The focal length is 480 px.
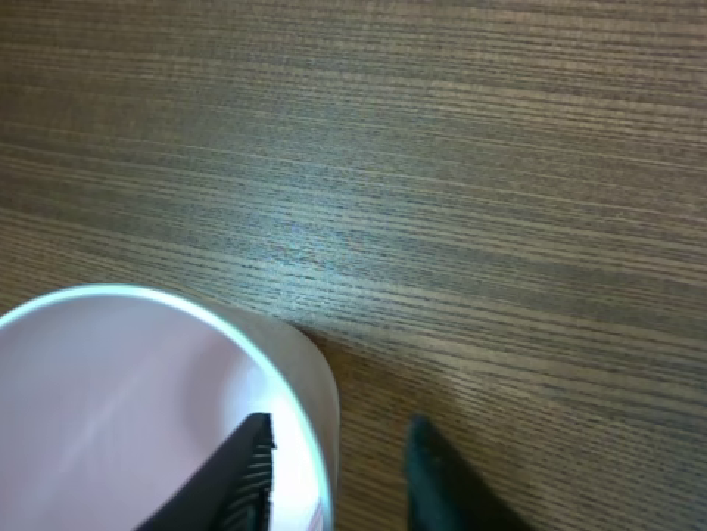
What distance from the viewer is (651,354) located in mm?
142

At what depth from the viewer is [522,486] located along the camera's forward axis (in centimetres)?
14.4

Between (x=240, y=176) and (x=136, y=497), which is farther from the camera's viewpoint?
(x=240, y=176)

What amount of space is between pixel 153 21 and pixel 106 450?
165 millimetres

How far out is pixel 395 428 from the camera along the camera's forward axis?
0.503ft

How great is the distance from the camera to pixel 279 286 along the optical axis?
0.17m

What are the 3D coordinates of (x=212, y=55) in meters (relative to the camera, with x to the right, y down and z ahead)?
(-0.055, -0.082, 0.186)

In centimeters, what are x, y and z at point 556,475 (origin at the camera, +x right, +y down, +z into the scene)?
(6.0, 6.2, 14.2)

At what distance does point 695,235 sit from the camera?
0.472ft

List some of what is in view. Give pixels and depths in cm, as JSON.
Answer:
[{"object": "pink cup", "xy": [92, 428], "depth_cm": 12.3}, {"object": "desk", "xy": [533, 177], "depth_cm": 15.5}]

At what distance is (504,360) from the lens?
15.0 centimetres

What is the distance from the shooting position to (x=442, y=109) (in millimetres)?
165

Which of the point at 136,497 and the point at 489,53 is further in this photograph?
the point at 489,53

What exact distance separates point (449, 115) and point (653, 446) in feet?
0.39

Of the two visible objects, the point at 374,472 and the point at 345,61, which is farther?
the point at 345,61

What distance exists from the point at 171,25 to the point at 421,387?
6.73 inches

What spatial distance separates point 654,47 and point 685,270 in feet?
0.24

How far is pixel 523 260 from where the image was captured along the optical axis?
153 mm
